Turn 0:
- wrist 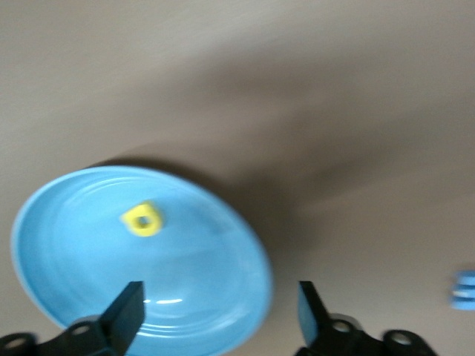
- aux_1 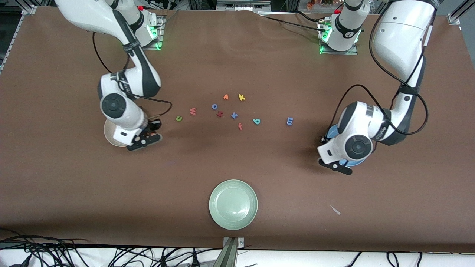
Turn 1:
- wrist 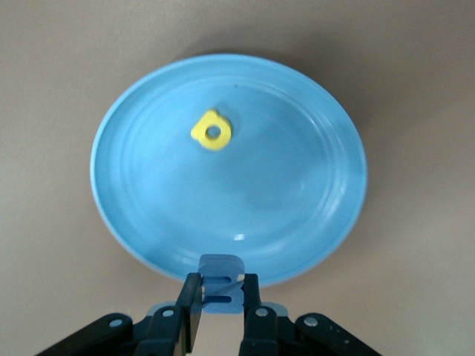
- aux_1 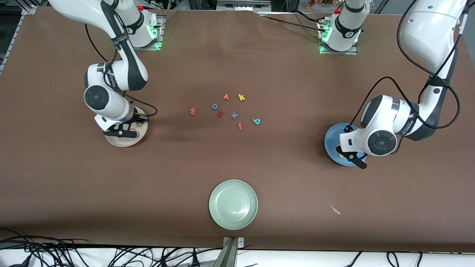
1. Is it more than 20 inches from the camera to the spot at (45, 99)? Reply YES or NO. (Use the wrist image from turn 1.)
NO
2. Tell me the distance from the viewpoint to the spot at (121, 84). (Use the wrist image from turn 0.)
~7.2 inches
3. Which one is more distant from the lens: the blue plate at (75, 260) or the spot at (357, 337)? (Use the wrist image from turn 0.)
the blue plate at (75, 260)
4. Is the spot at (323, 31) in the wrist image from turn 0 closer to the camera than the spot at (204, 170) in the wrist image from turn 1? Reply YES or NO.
YES
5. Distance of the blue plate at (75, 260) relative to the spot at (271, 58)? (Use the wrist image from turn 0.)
~8.6 inches
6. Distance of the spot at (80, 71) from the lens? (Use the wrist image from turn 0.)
~7.2 inches
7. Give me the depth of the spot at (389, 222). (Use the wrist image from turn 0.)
~8.4 inches
